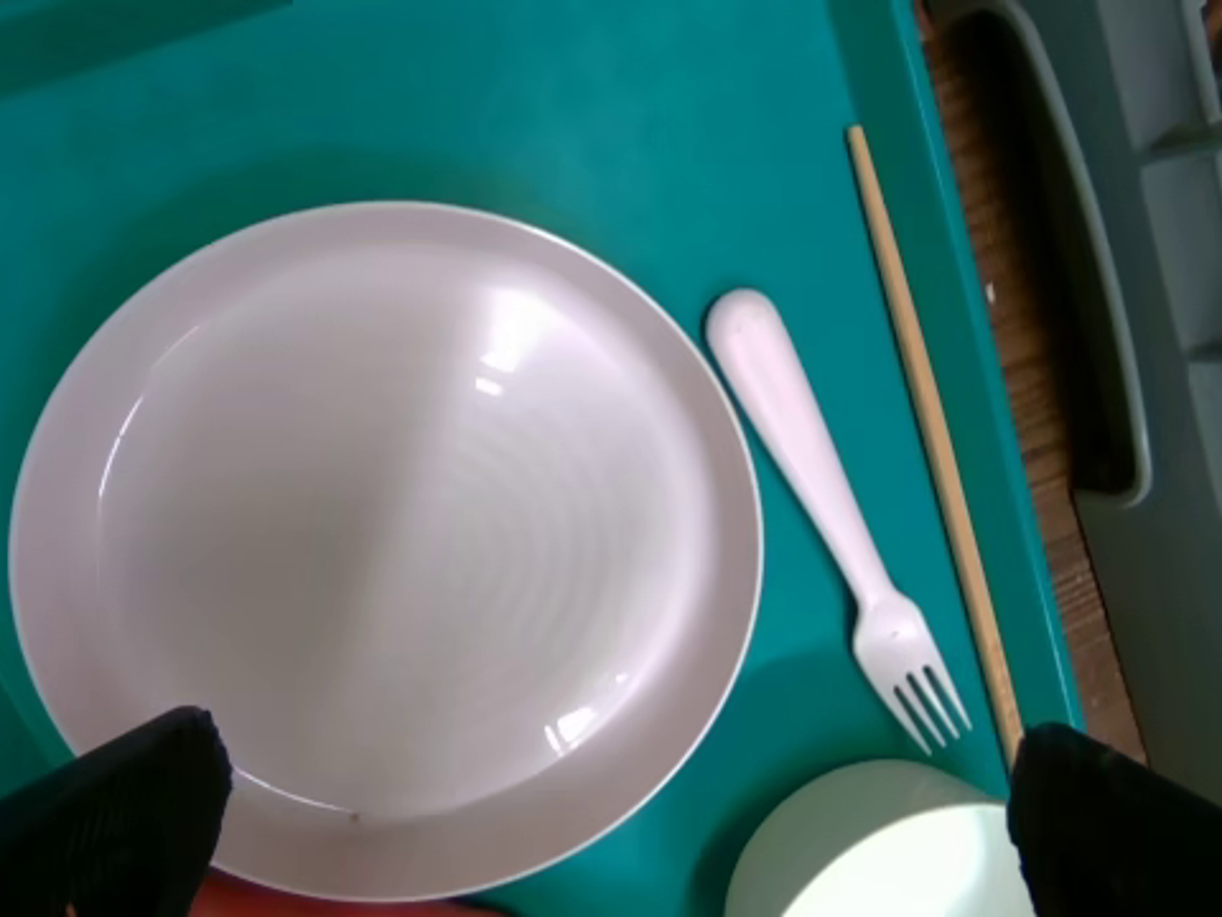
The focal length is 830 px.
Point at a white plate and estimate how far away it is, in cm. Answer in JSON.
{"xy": [390, 508], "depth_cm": 22.4}
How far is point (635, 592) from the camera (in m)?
0.24
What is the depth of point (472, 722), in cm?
24.0
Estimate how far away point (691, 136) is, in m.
0.22
